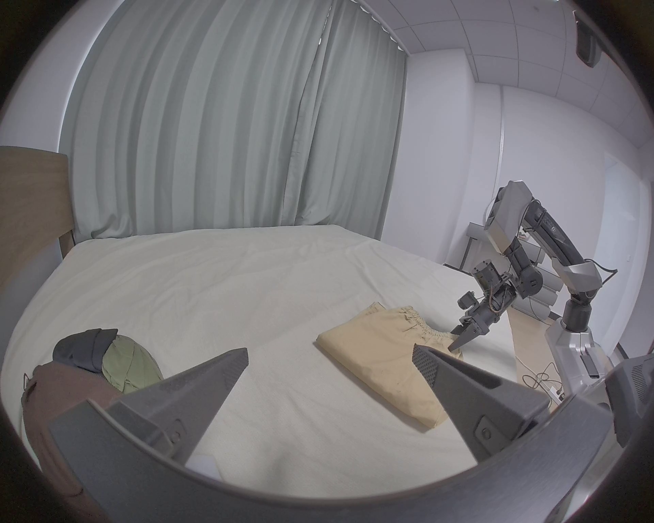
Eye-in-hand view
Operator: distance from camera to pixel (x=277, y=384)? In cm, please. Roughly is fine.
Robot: 23 centimeters
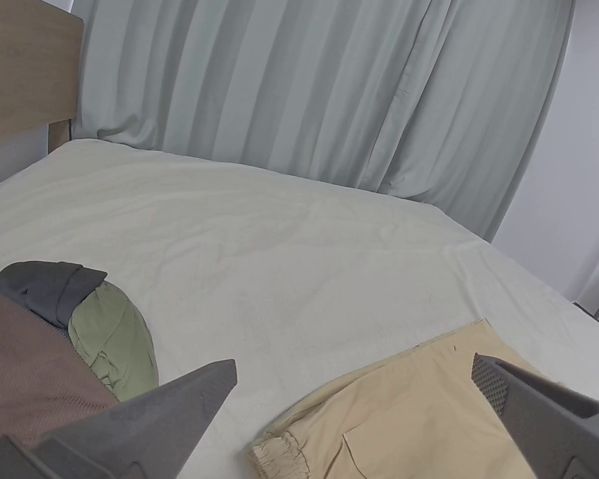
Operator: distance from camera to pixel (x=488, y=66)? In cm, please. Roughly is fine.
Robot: 106 centimeters
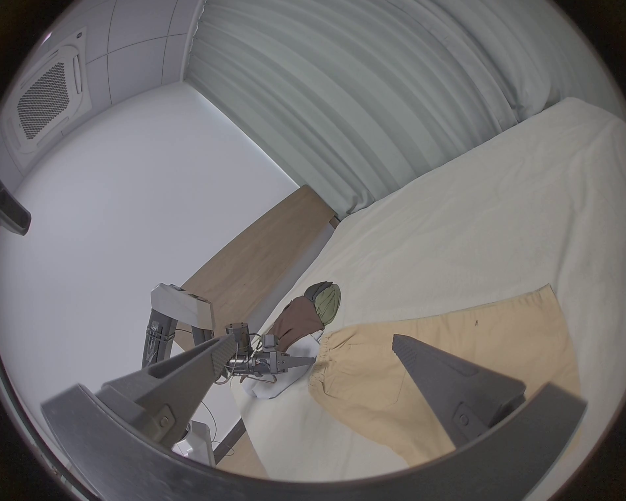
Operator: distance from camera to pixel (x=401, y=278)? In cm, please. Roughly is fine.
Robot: 44 centimeters
